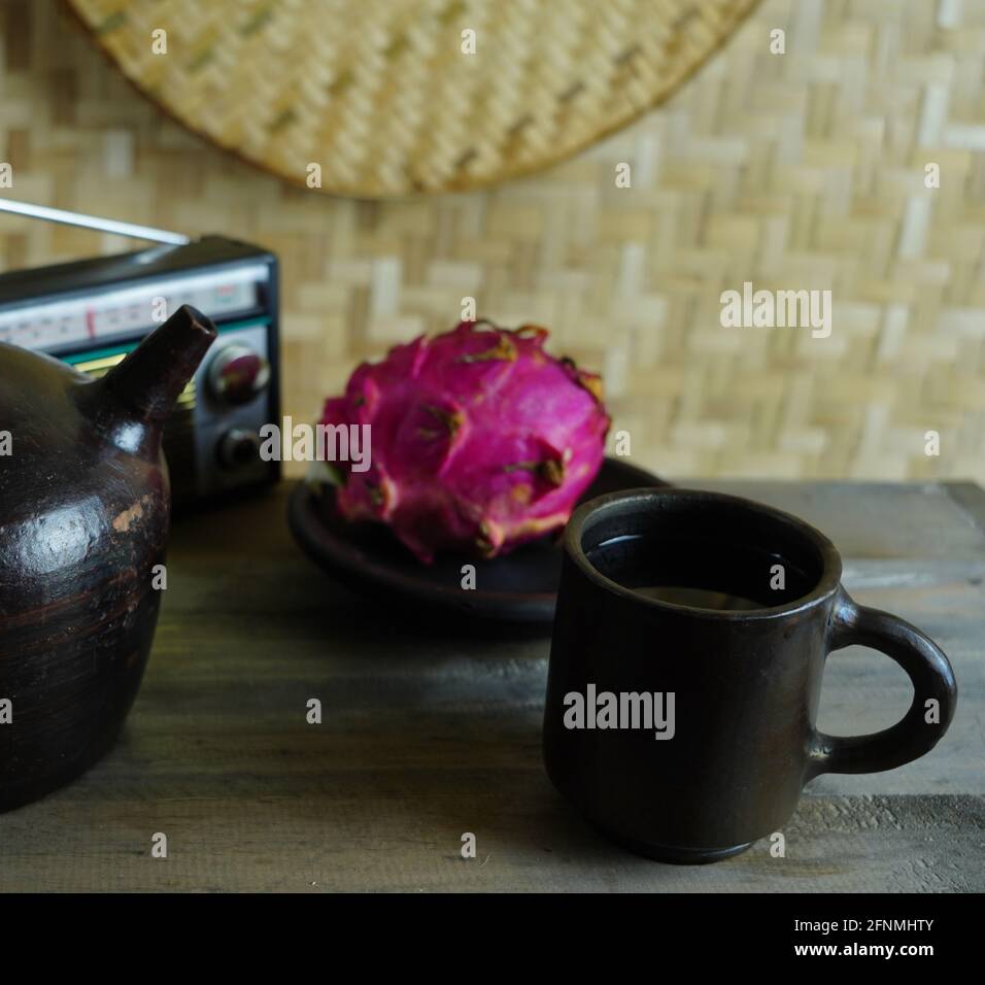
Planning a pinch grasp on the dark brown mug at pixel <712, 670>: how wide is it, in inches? 4.4 inches.
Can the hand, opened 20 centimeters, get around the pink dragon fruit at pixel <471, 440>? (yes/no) Yes.
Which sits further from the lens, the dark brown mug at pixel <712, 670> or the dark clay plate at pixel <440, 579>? The dark clay plate.
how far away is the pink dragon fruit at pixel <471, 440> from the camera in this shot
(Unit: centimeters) 69.7 centimeters.
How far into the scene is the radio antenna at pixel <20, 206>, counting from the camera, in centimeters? 78.7 centimeters.
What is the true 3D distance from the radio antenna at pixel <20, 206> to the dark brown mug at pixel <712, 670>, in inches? 14.3 inches.
